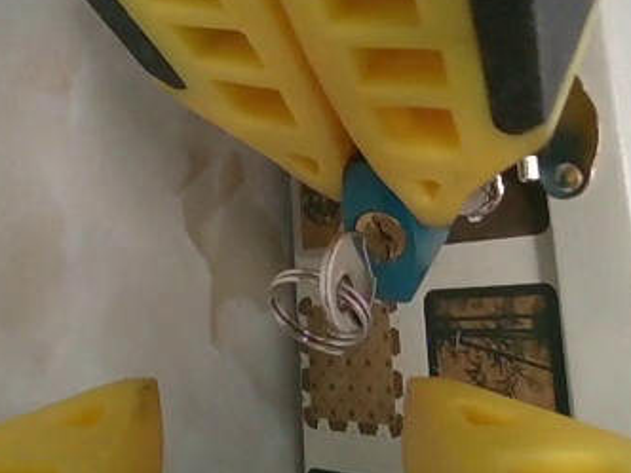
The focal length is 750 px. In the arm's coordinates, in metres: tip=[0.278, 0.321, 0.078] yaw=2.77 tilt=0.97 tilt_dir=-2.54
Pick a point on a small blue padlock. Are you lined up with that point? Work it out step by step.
Small blue padlock: at (407, 242)
Where the gripper would land, going straight down: (56, 399)
Offset right in the picture ~ 0.017 m
Offset up in the picture ~ 0.023 m
Picture right, in the arm's axes = (cos(yaw), sin(yaw)) = (cos(2.77), sin(2.77)) = (-0.932, 0.363)
Picture up, in the arm's axes = (-sin(yaw), cos(yaw)) = (-0.363, -0.932)
Move = offset right * picture right + offset up * picture up = 0.017 * (-0.932, 0.363) + 0.023 * (-0.363, -0.932) = (-0.024, -0.015) m
New position = tip + move = (0.278, 0.321) + (-0.024, -0.015) = (0.254, 0.306) m
Length of the move = sqrt((-0.024)**2 + (-0.015)**2) = 0.028 m
Lined up (within 0.02 m)? 0.028 >= 0.02, so no
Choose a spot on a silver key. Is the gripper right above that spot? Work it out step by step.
Silver key: at (346, 264)
Where the gripper would land, going straight down: (56, 399)
Offset right in the picture ~ 0.015 m
Offset up in the picture ~ 0.021 m
Picture right, in the arm's axes = (cos(yaw), sin(yaw)) = (cos(2.77), sin(2.77)) = (-0.932, 0.363)
Picture up, in the arm's axes = (-sin(yaw), cos(yaw)) = (-0.363, -0.932)
Move = offset right * picture right + offset up * picture up = 0.015 * (-0.932, 0.363) + 0.021 * (-0.363, -0.932) = (-0.022, -0.014) m
New position = tip + move = (0.278, 0.321) + (-0.022, -0.014) = (0.256, 0.307) m
Length of the move = sqrt((-0.022)**2 + (-0.014)**2) = 0.026 m
Lined up (within 0.02 m)? 0.026 >= 0.02, so no
